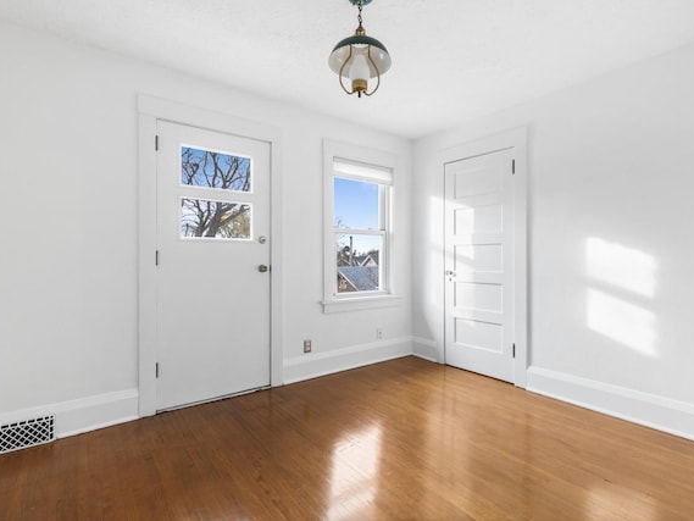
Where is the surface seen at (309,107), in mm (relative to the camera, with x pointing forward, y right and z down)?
(3482, -344, -1405)

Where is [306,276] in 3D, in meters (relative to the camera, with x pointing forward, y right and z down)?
(3.54, -0.37, 0.15)

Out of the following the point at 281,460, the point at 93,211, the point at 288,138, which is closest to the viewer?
the point at 281,460

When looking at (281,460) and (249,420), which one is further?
(249,420)

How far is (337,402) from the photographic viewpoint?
9.73ft

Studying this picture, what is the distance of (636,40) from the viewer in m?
2.32

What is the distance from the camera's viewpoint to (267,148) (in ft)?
10.7

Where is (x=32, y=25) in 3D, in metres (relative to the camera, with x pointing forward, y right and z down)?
(2.32, -1.89, -1.41)

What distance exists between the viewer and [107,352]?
259 centimetres

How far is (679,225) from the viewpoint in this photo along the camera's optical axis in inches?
94.0

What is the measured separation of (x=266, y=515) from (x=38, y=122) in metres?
2.60

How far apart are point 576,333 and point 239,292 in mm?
2716

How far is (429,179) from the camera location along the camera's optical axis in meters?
4.14

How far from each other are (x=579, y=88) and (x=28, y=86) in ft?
12.5

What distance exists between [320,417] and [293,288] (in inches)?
47.0

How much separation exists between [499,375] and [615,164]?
1993 millimetres

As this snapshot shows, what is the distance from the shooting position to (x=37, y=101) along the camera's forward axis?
2.37m

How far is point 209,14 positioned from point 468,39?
1569 millimetres

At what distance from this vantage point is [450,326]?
3.90m

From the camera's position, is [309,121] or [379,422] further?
[309,121]

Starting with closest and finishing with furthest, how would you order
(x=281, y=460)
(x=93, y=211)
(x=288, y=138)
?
(x=281, y=460) < (x=93, y=211) < (x=288, y=138)

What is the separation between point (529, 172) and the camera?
3.22 m

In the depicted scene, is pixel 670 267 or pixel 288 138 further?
pixel 288 138
